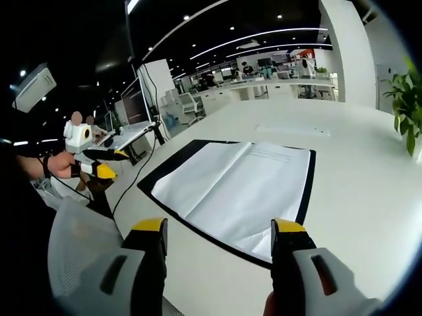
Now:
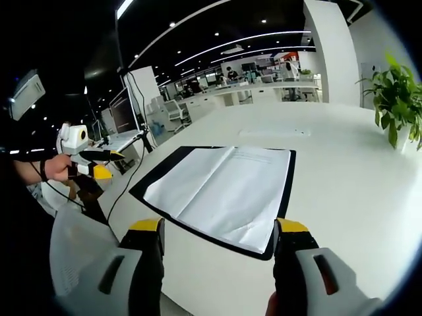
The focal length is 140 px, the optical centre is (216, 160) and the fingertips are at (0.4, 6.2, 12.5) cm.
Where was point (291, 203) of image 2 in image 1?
[310, 207]
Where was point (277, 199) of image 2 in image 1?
[297, 203]
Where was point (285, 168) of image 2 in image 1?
[305, 168]
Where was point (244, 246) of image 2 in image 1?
[258, 256]
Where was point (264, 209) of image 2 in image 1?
[282, 213]
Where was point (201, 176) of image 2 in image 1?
[214, 172]
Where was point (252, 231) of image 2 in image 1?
[268, 239]
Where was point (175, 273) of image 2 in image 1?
[177, 275]
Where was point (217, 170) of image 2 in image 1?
[232, 167]
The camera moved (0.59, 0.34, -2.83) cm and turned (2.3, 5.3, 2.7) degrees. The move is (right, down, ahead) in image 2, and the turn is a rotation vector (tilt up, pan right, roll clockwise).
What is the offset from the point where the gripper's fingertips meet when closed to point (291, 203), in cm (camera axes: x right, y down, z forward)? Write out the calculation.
Match in image 1: (310, 207)
Lens distortion: too large to triangulate
Depth by eye: about 23.5 cm
Right of the camera: about 14.6 cm
Down from the camera: about 8.2 cm
Offset = (right, down, depth) - fingertips = (14.6, 8.2, 23.5) - (0.4, 6.2, 12.5) = (14.2, 2.0, 11.0) cm
Between the fingers? no
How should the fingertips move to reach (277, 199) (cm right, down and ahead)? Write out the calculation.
Match in image 1: (297, 203)
Lens distortion: too large to triangulate
Depth by eye: about 24.2 cm
Right of the camera: about 11.8 cm
Down from the camera: about 7.5 cm
Offset = (right, down, depth) - fingertips = (11.8, 7.5, 24.2) - (0.4, 6.2, 12.5) = (11.4, 1.3, 11.7) cm
Between the fingers? no
